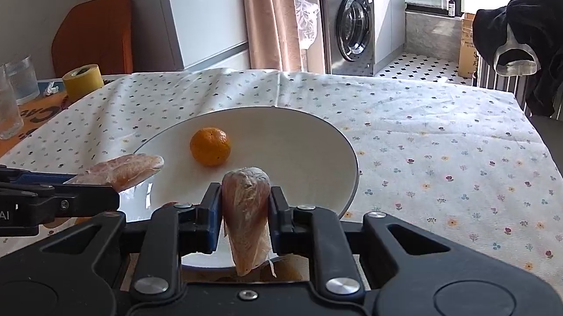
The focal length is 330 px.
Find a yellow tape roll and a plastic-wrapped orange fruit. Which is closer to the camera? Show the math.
Yellow tape roll: at (84, 80), depth: about 57.4 cm
Plastic-wrapped orange fruit: at (210, 145), depth: about 31.6 cm
Compare the depths: 31.6 < 57.4
Answer: plastic-wrapped orange fruit
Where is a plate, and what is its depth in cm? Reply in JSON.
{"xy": [304, 155], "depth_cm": 30.2}
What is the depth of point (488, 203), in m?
0.220
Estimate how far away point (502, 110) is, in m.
0.340
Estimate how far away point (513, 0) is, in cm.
81.1
